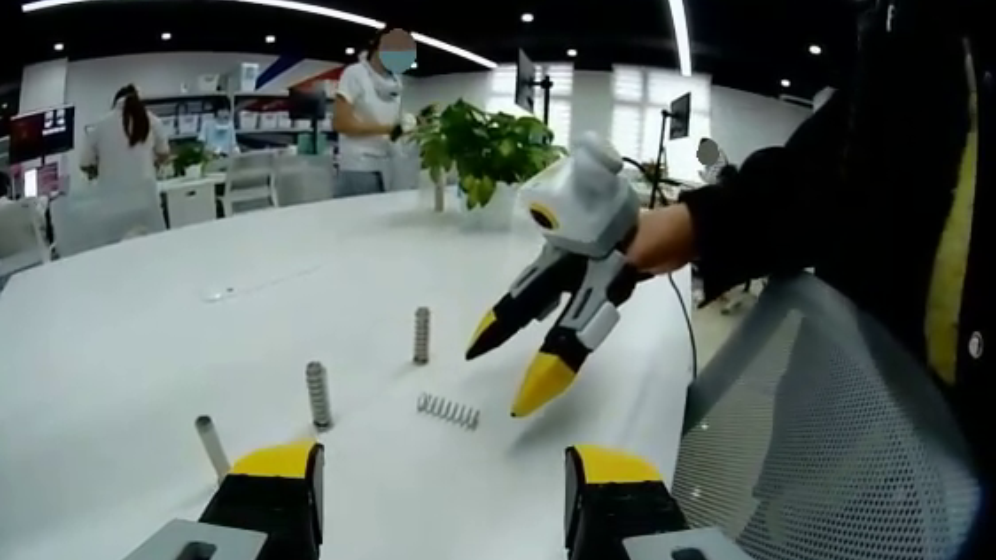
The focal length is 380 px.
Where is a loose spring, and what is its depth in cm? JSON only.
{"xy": [449, 408], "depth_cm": 30.0}
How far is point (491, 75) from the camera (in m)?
5.520
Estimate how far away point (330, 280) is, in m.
0.564
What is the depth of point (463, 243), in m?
0.813
